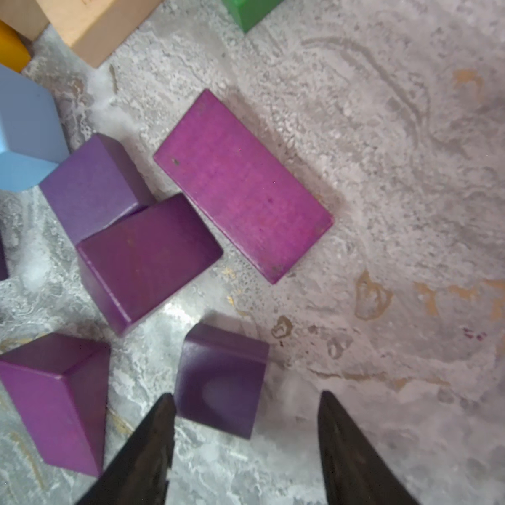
the purple cube est. width (millimeters) = 31
